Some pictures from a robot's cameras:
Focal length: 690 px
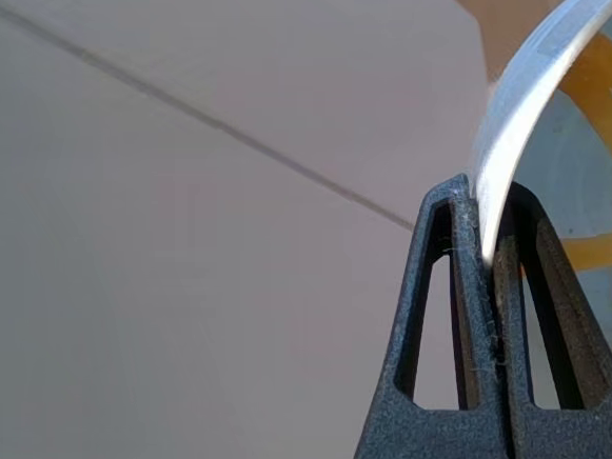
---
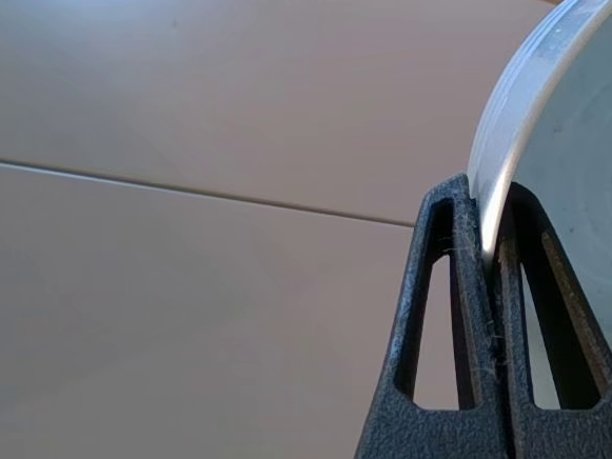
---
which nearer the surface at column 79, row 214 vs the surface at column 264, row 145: the surface at column 79, row 214
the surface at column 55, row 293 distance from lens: 0.362 m
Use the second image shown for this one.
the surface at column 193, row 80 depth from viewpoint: 0.486 m
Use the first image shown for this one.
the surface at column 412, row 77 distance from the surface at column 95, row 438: 0.450 m
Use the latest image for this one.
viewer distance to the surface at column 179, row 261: 0.394 m
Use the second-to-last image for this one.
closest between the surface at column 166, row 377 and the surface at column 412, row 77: the surface at column 166, row 377
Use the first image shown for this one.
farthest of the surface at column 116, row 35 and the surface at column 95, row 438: the surface at column 116, row 35
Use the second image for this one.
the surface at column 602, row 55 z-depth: 0.148 m
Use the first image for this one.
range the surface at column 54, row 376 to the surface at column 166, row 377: 0.053 m
